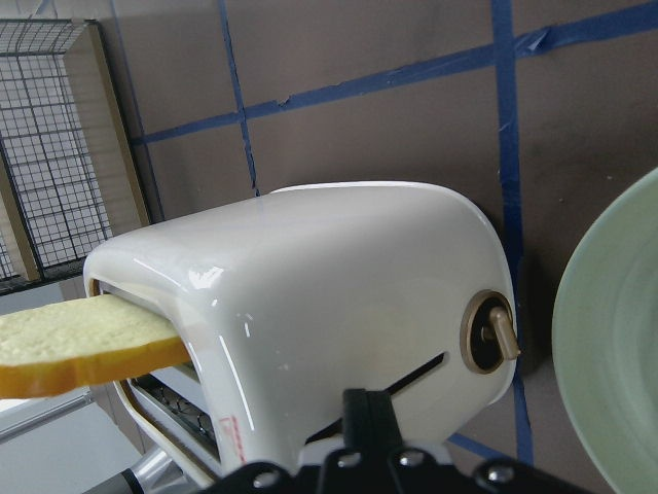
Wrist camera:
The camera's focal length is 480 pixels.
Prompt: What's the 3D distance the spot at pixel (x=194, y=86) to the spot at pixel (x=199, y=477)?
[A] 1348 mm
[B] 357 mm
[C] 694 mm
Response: B

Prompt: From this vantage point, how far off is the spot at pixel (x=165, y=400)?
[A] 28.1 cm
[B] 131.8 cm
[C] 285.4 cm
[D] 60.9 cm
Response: A

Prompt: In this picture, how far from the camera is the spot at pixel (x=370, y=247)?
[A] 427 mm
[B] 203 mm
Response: B

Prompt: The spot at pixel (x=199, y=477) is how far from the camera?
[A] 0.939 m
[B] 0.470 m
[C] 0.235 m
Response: C

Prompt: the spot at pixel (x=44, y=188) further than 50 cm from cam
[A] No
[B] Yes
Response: B

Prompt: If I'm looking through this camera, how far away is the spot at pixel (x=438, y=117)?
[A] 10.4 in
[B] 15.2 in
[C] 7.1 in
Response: A

